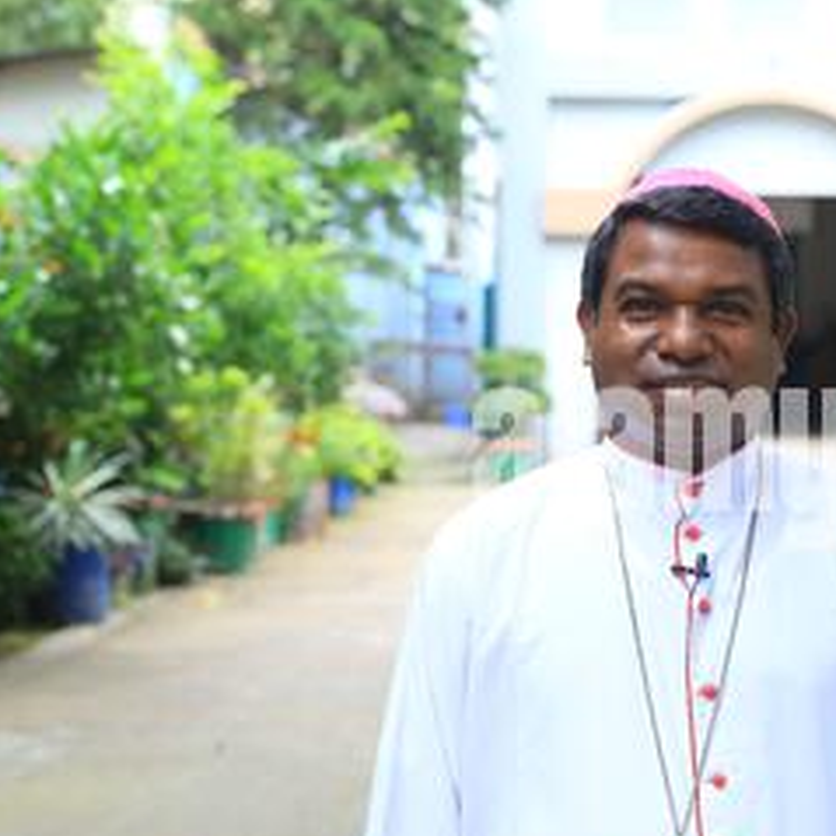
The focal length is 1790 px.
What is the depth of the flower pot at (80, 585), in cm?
746.5
